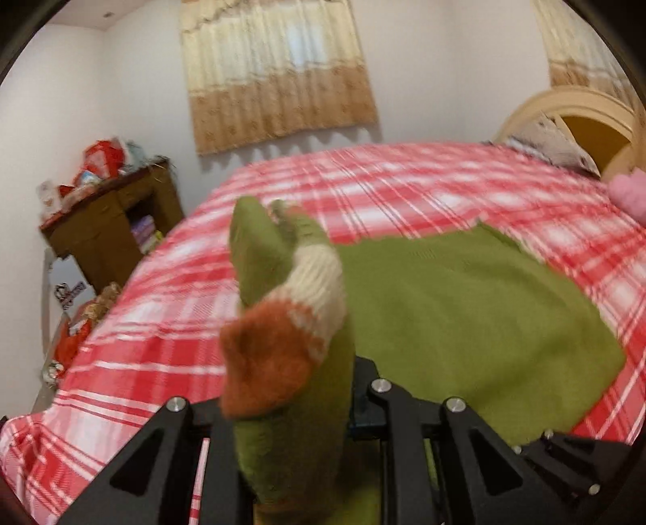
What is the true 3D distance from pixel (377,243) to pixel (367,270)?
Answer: 6.1 cm
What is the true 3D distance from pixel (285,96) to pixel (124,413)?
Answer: 206.9 cm
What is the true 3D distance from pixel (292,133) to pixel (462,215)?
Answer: 184.7 cm
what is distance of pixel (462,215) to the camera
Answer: 35.3 cm
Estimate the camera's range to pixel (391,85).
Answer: 156.4 cm
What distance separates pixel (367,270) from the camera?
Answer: 26.0 cm
